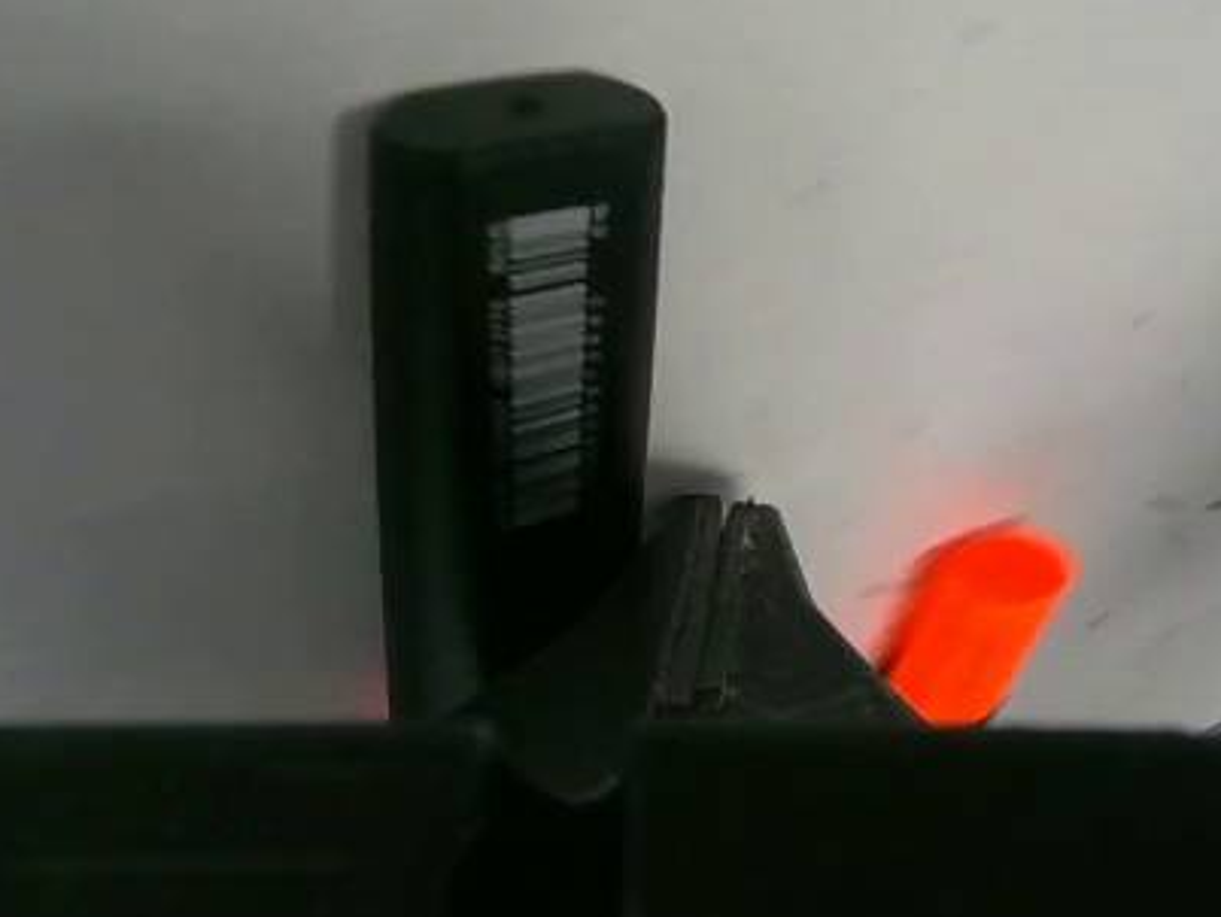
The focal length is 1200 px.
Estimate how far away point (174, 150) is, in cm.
8.4
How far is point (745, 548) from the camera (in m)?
0.124
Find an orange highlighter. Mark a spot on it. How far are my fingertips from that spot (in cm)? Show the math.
Where the fingertips would meet: at (726, 525), depth ≈ 14.9 cm
Orange highlighter: at (979, 608), depth ≈ 19.2 cm
Ahead = object depth − fingertip depth = 19.2 − 14.9 = 4.3 cm
Right of the fingertips ≈ 3.9 cm
Down from the fingertips ≈ 1.8 cm
Distance = √(ahead² + right² + down²) = √(4.3² + 3.9² + 1.8²) = 6.1 cm
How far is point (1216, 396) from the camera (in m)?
0.227
